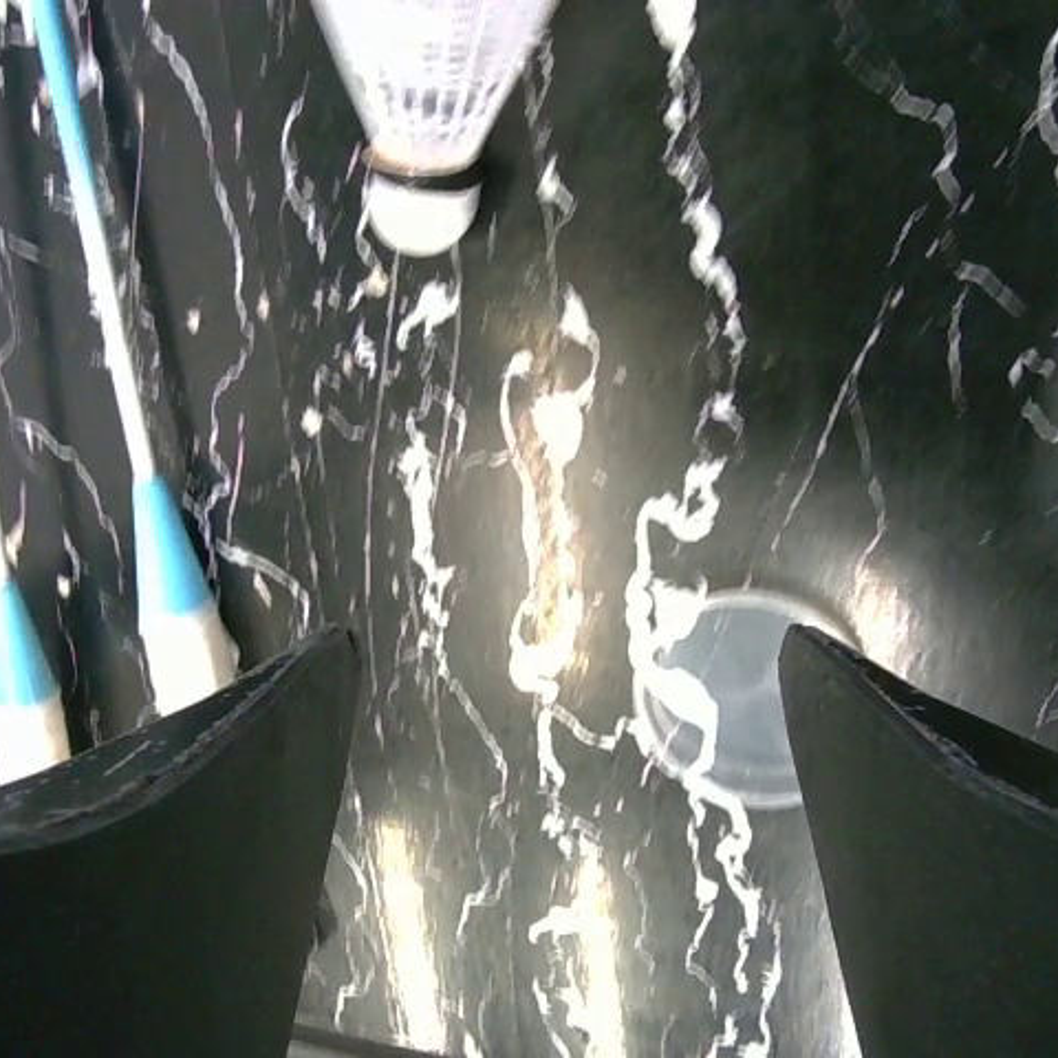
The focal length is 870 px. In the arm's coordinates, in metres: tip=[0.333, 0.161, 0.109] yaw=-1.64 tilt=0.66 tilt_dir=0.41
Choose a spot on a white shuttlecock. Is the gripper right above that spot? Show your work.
White shuttlecock: at (428, 67)
Where the gripper would land: (692, 511)
Offset right in the picture ≈ -0.059 m
Offset up in the picture ≈ 0.108 m
Picture right, in the arm's axes = (cos(yaw), sin(yaw)) = (cos(-1.64), sin(-1.64)) = (-0.069, -0.998)
Picture up, in the arm's axes = (-sin(yaw), cos(yaw)) = (0.998, -0.069)
Move = offset right · picture right + offset up · picture up = -0.059 · (-0.069, -0.998) + 0.108 · (0.998, -0.069) = (0.112, 0.051) m
Goal = tip + move = (0.333, 0.161) + (0.112, 0.051) = (0.445, 0.212) m
Distance to move = √(0.112² + 0.051²) = 0.123 m
Lined up (within 0.02 m)? 0.123 ≥ 0.02, so no
